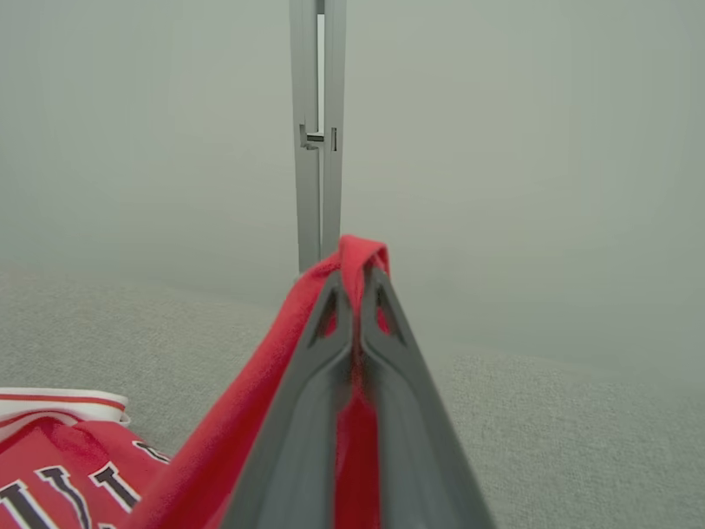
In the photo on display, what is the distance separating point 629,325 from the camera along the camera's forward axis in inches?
25.62

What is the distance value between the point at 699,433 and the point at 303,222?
555 mm

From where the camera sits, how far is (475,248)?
2.159 feet

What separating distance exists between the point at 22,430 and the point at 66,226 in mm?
753

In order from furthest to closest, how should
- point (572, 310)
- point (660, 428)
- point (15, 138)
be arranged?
point (15, 138) > point (572, 310) > point (660, 428)

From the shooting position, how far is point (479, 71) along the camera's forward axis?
1.814 feet

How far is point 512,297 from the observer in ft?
2.220

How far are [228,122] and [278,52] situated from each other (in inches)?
5.40

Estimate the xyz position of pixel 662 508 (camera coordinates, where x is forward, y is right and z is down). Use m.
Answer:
(0.263, 0.187, 0.147)

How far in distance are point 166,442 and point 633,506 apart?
29.3cm

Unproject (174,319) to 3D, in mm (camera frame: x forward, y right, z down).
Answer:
(415, -173, 54)

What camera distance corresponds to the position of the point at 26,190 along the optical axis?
0.828 m

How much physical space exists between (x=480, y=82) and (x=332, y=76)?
0.668ft

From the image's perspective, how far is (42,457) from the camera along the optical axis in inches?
7.98

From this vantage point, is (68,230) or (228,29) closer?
(228,29)

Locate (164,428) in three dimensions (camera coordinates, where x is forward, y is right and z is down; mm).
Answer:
(291, -128, 112)

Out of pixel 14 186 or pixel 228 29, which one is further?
pixel 14 186

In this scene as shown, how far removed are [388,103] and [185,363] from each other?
0.437m

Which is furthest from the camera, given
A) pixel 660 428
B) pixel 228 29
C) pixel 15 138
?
pixel 15 138

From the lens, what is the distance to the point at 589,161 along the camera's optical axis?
568 millimetres

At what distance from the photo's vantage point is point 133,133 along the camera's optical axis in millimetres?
717

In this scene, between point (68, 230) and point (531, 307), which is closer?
point (531, 307)

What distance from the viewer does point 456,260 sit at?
2.212ft
